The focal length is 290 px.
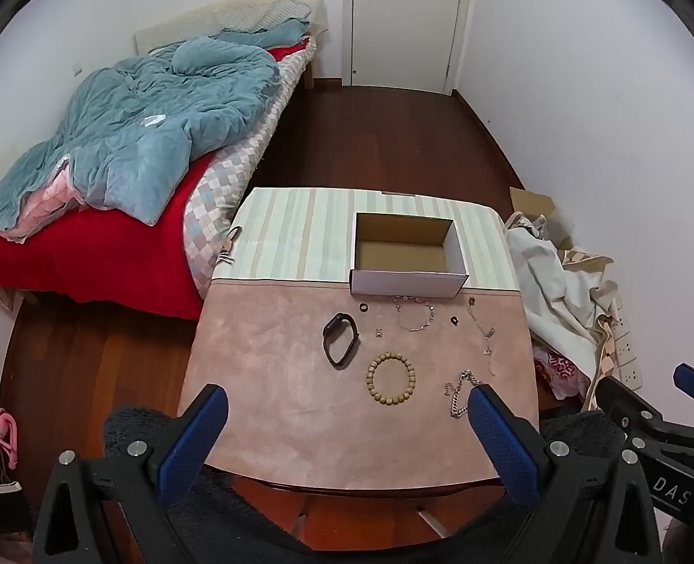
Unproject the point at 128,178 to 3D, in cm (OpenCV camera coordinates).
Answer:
(-47.5, -23.6, 47.8)

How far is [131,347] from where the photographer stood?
856 millimetres

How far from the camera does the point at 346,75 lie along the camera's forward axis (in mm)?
1997

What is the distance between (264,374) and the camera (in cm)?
40.6

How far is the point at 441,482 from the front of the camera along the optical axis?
1.055 ft

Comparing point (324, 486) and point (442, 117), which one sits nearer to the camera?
point (324, 486)

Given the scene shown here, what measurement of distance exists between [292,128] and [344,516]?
1918 millimetres

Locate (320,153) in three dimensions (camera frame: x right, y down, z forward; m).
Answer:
(-0.140, -0.689, 1.454)

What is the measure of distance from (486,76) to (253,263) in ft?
6.506

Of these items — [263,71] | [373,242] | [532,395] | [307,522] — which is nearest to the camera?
[532,395]

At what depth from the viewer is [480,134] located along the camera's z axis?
168.2cm

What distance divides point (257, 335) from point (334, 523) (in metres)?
0.611

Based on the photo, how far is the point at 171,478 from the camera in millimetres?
58

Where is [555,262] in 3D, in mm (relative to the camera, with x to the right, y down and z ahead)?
(656, -73, 749)

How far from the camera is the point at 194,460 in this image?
0.073 meters

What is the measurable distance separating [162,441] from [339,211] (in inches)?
21.92

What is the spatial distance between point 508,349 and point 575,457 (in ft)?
1.415

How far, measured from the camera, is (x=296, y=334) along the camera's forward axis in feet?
1.451

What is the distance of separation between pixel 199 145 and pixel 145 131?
0.177 meters

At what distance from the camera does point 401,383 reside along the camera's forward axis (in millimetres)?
404

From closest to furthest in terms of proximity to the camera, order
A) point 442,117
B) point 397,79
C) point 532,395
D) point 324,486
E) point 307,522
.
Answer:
point 324,486
point 532,395
point 307,522
point 442,117
point 397,79

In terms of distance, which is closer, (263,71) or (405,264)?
(405,264)

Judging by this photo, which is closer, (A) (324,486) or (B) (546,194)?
(A) (324,486)
